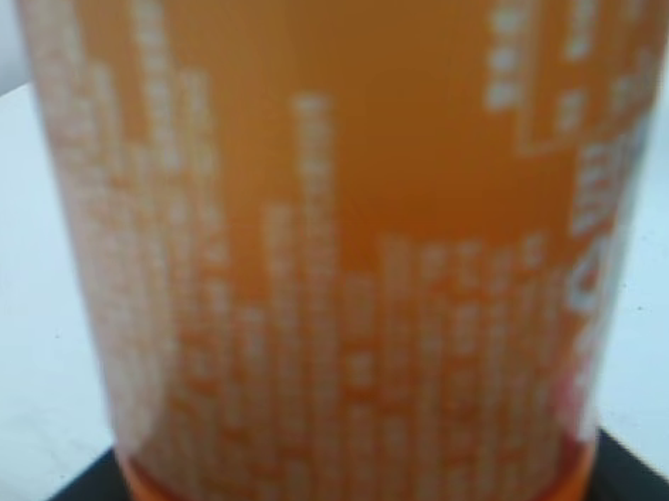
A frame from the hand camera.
Q: distance from camera to the surface at (625, 484) (millimetres)?
A: About 76 mm
Q: Given the surface at (24, 248) and the surface at (19, 333), return the one farther from the camera.
A: The surface at (24, 248)
Q: What's the distance to the surface at (29, 245) from the camera position (millimetres)?
A: About 315 mm
Q: Quick one: the surface at (645, 429) or the surface at (16, 133), which is farther out from the camera?
A: The surface at (16, 133)
